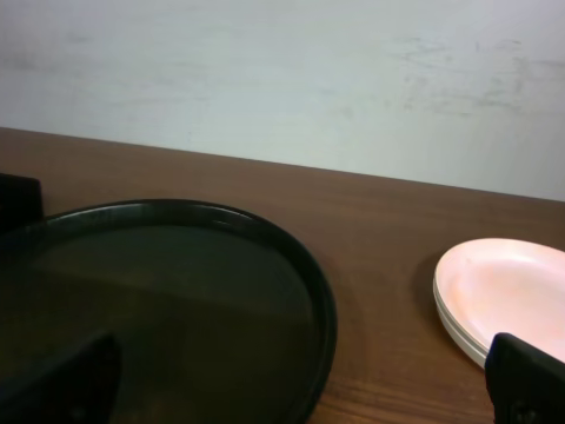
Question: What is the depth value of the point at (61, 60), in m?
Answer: About 0.668 m from the camera.

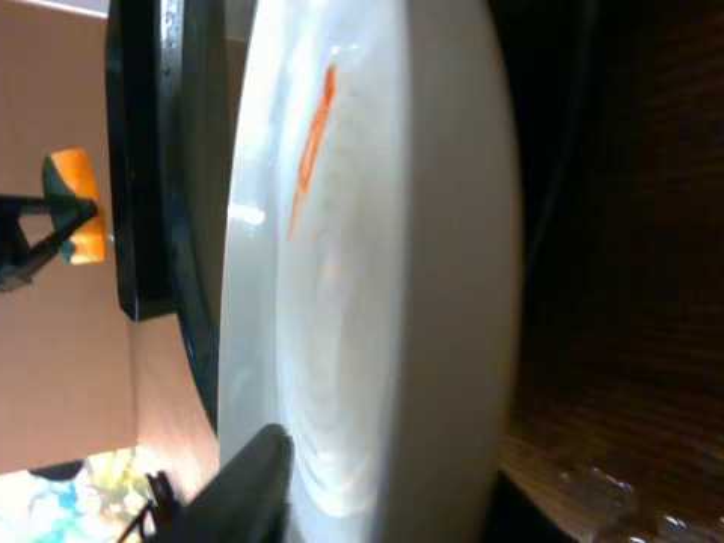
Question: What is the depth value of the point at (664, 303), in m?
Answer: About 0.080 m from the camera.

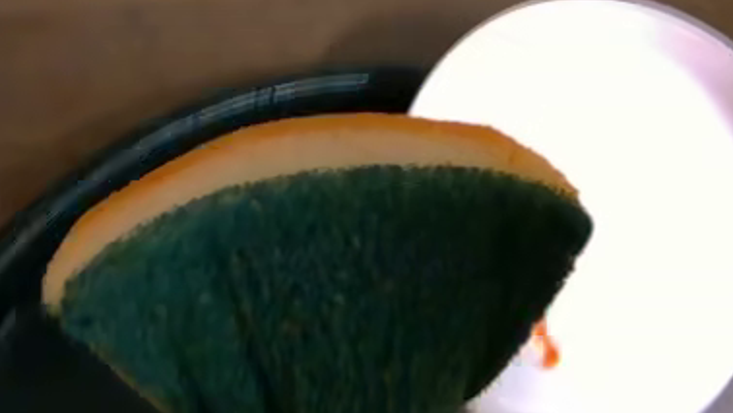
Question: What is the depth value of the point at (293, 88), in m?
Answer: About 0.234 m from the camera.

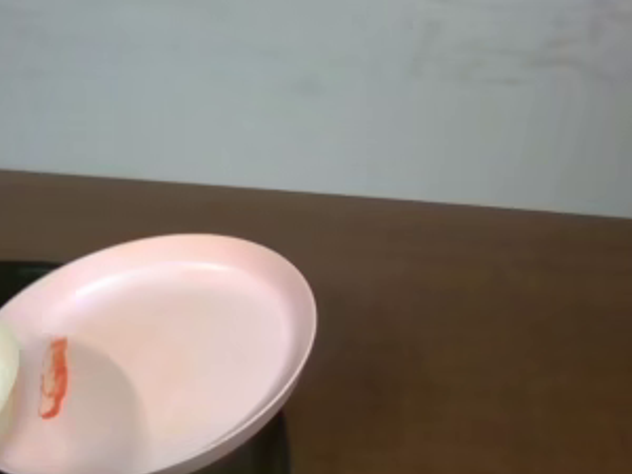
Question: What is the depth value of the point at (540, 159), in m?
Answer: About 0.595 m from the camera.

